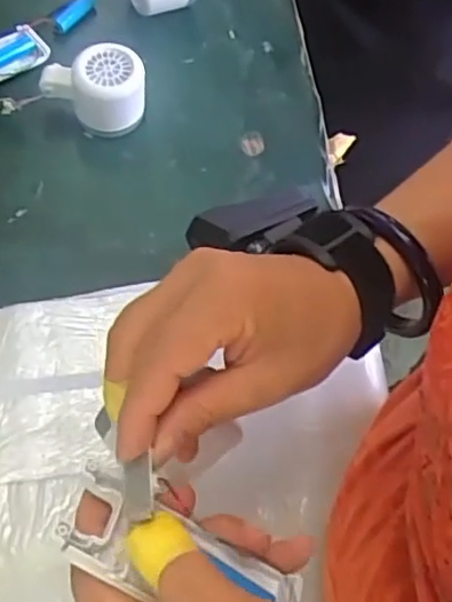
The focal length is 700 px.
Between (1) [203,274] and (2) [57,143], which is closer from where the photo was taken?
(1) [203,274]

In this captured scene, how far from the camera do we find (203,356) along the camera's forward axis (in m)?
0.268

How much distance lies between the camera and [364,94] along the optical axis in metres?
0.902

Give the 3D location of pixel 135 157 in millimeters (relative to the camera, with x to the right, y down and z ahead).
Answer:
(-74, -118, 559)

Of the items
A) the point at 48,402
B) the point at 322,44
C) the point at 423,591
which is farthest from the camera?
the point at 322,44

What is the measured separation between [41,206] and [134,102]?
109 millimetres

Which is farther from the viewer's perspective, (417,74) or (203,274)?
(417,74)

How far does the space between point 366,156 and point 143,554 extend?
0.767 metres

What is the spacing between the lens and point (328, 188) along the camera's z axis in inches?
22.55

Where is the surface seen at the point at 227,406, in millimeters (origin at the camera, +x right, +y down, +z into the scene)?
(0, 43, 286)

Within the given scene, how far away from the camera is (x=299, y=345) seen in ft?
0.950

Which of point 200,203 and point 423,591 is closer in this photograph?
point 423,591

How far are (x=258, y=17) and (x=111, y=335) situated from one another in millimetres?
446

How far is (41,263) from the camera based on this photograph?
0.517 m

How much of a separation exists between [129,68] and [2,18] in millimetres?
212

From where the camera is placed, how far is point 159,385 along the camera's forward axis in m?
0.267

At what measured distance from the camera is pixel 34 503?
42.9cm

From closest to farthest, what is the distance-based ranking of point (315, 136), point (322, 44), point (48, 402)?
point (48, 402) < point (315, 136) < point (322, 44)

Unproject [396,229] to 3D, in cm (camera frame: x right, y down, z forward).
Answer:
(7.9, -3.4, 33.2)

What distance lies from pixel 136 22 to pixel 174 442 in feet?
1.495

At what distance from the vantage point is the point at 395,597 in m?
0.325

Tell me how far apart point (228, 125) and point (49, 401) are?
0.278 meters

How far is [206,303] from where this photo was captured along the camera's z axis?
271mm
